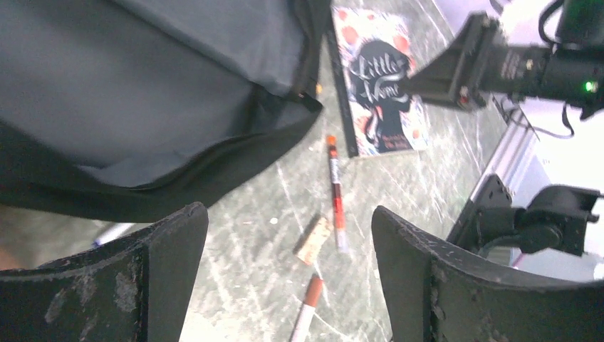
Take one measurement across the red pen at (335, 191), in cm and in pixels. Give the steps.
Actual size ~ 14.3 cm
Endpoints: (329, 135), (342, 251)
Size in pixels = sqrt((342 - 329)**2 + (251 - 135)**2) = 117 px
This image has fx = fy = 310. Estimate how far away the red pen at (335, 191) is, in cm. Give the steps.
Distance = focal length * actual size / size in pixels = 310 * 14.3 / 117 = 37.9 cm
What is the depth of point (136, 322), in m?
0.085
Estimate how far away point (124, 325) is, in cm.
7.9
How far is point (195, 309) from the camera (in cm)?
28.7
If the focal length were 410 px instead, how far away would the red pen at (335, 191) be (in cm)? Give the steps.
Distance = focal length * actual size / size in pixels = 410 * 14.3 / 117 = 50.1 cm
